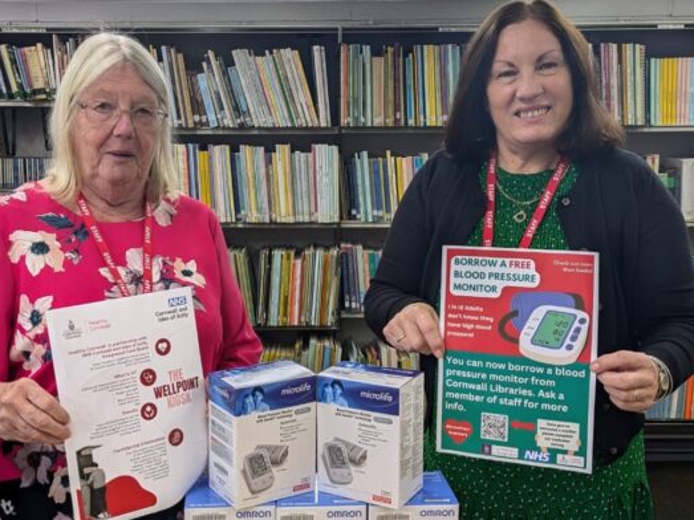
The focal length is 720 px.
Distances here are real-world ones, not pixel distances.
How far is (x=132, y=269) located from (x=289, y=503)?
569 millimetres

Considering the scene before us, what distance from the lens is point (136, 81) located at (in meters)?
1.49

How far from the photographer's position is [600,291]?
1.36 m

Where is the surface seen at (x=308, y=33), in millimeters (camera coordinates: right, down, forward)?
(-204, -1198, 3788)

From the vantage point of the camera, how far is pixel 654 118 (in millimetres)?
3832

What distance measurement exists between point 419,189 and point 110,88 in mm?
685

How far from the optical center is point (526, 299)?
1318 millimetres

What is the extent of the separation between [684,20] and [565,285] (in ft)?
9.99

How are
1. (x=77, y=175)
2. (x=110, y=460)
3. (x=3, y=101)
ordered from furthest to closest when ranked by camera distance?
1. (x=3, y=101)
2. (x=77, y=175)
3. (x=110, y=460)

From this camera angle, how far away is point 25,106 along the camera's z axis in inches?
151

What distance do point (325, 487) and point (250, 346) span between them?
50 centimetres

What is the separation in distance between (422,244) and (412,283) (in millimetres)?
86

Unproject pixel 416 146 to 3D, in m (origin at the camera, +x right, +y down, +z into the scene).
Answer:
(0.40, -0.65, 4.14)

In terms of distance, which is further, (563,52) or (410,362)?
(410,362)

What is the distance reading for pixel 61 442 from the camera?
1.23 metres

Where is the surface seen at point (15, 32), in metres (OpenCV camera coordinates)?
(-1.71, -1.17, 3.61)

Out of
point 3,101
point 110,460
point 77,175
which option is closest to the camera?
point 110,460

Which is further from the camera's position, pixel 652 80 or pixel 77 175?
pixel 652 80

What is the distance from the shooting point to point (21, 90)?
368cm

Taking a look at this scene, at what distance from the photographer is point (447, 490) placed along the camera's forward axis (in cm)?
127

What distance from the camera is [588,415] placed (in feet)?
4.25

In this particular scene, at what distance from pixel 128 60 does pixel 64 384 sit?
0.69 metres

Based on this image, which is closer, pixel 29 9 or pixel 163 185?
pixel 163 185
